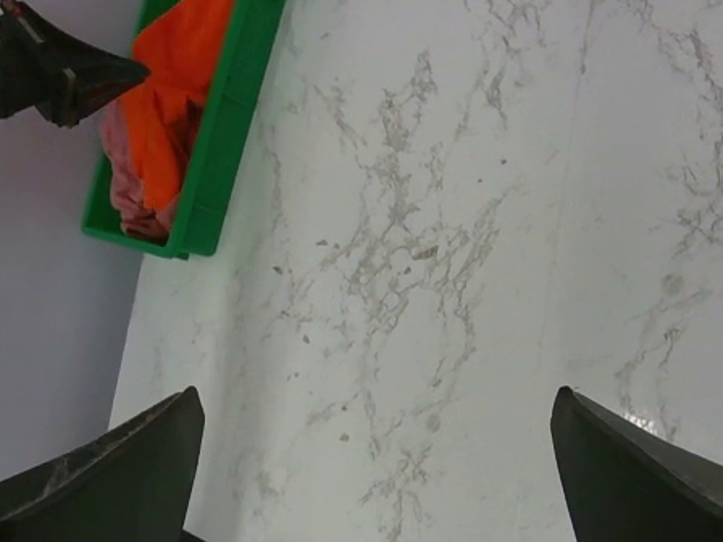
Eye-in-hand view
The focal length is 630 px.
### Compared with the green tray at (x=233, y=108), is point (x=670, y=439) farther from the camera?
No

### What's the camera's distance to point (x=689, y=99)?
39.2 cm

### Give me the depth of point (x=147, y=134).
72.6 cm

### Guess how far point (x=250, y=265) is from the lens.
66.8 cm

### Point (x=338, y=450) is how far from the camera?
52.3 cm

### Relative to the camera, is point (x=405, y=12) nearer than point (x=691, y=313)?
No

